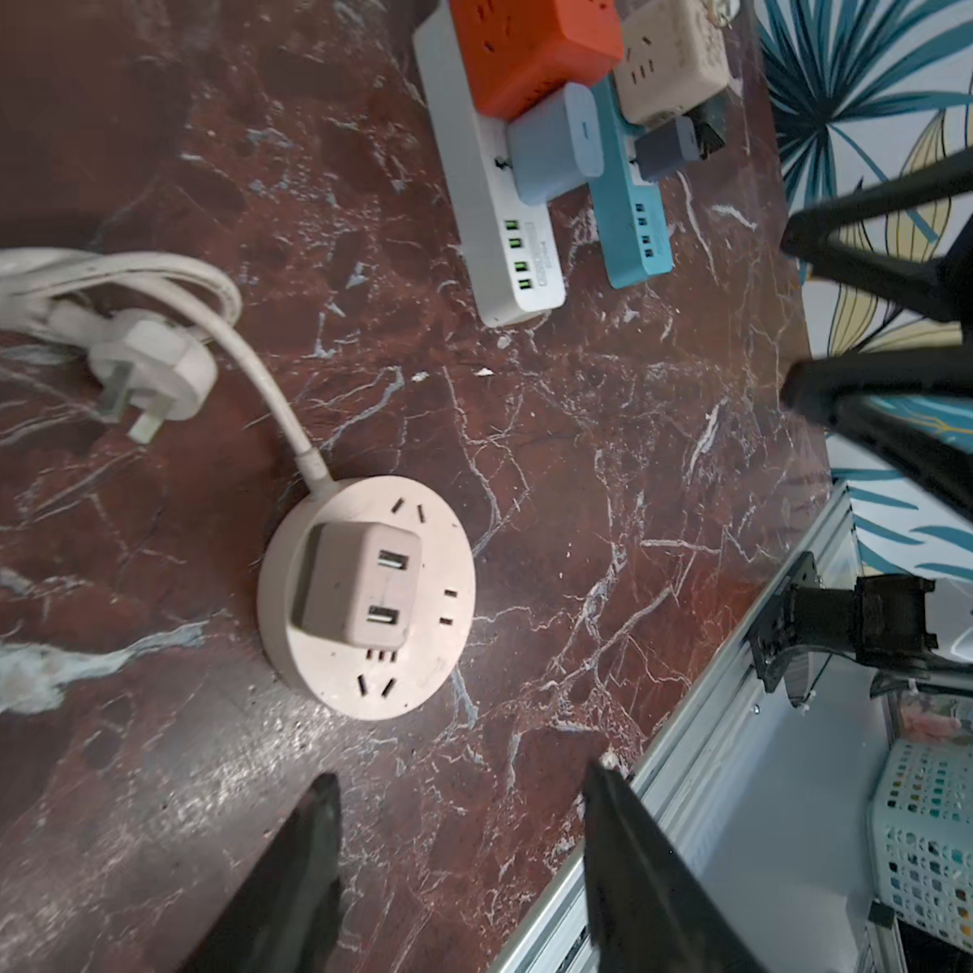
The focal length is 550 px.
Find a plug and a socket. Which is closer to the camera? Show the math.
Plug: at (152, 362), depth ≈ 18.0 cm
Socket: at (503, 228), depth ≈ 30.6 cm
Depths: 18.0 < 30.6
Closer to the camera: plug
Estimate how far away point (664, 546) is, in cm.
46.2
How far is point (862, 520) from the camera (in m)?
0.841
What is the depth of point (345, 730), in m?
0.256
